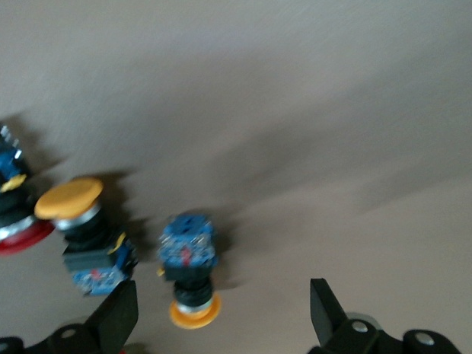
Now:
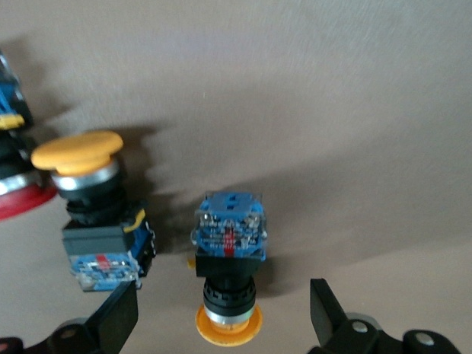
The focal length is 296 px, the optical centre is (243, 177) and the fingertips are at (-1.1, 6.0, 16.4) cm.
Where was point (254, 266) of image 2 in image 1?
[207, 270]
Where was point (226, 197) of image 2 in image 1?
[184, 221]
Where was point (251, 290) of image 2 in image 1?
[208, 287]
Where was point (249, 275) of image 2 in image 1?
[205, 276]
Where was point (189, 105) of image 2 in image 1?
[150, 155]
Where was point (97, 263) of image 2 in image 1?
[92, 275]
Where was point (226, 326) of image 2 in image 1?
[192, 313]
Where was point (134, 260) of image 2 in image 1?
[119, 271]
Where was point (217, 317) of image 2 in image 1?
[185, 307]
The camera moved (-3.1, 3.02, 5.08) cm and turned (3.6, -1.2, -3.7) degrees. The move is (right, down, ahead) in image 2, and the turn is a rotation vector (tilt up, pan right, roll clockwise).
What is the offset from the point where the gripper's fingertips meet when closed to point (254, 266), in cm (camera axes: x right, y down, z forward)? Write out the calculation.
In image 1: (207, 270)
Lens distortion: small
With the camera's turn undone = (207, 270) rotated by (-3.6, 1.2, 3.7) degrees = (206, 288)
Disparity in x = 206 - 254 = -48 px
Pixels from centre = 206 - 243 = -37 px
Depth = (focal length · move right - pixels from centre · move ahead) / disparity = (296 · (-3.1) - (-37) · 5.08) / (-48) = (-917.6 - (-187.96)) / (-48) = -729.64 / (-48) = 15.2 cm
Right of the camera = (x - centre x) · depth / focal length = (254 - 243) · 15.2 / 296 = 0.6 cm
Down from the camera = (y - centre y) · depth / focal length = (266 - 177) · 15.2 / 296 = 4.6 cm
Offset = (right, down, depth) - fingertips = (0.6, 4.6, 15.2) - (-1.1, 6.0, 16.4) = (1.7, -1.4, -1.2) cm
Between the fingers? maybe
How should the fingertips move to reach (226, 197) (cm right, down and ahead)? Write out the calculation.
In image 1: (184, 221)
Lens distortion: small
With the camera's turn undone = (184, 221) rotated by (-3.6, 1.2, 3.7) degrees = (186, 236)
Disparity in x = 186 - 226 = -40 px
Pixels from centre = 186 - 243 = -57 px
Depth = (focal length · move right - pixels from centre · move ahead) / disparity = (296 · (-3.1) - (-57) · 5.08) / (-40) = (-917.6 - (-289.56)) / (-40) = -628.04 / (-40) = 15.7 cm
Right of the camera = (x - centre x) · depth / focal length = (226 - 243) · 15.7 / 296 = -0.9 cm
Down from the camera = (y - centre y) · depth / focal length = (197 - 177) · 15.7 / 296 = 1.1 cm
Offset = (right, down, depth) - fingertips = (-0.9, 1.1, 15.7) - (-1.1, 6.0, 16.4) = (0.2, -4.9, -0.7) cm
Between the fingers? no
